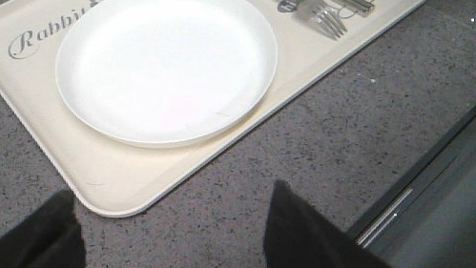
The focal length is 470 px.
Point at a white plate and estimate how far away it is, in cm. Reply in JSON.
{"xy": [168, 62], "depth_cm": 40.1}
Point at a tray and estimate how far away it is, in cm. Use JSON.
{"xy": [114, 176], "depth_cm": 33.9}
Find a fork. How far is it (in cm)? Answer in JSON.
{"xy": [309, 9], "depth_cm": 42.7}
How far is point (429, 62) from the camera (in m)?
0.383
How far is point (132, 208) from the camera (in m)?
0.314
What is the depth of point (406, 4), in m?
0.423
